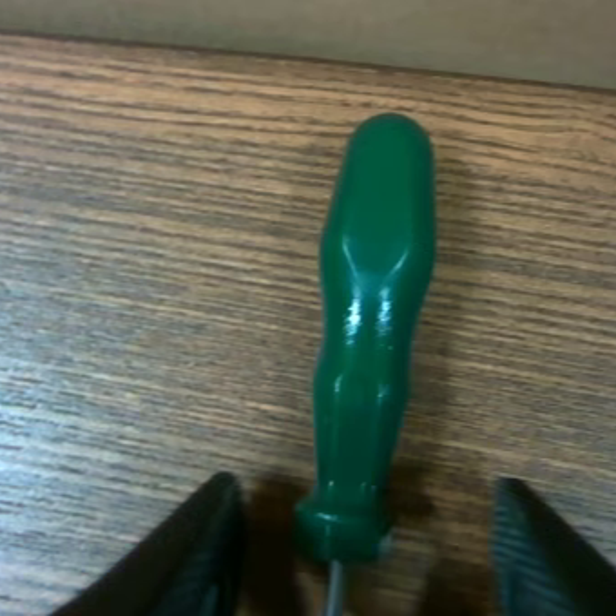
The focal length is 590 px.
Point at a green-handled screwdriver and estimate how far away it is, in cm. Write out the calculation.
Location: (377, 243)
Edge pixels: (348, 562), (390, 114)
Span in pixels = sqrt((390 - 348)^2 + (562 - 114)^2) = 450 px
True span: about 7.6 cm
Distance from the camera = focal length * true span / span in pixels = 590 * 7.6 / 450 = 10.0 cm
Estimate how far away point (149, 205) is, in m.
0.117
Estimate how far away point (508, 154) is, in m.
0.121
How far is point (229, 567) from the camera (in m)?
0.085
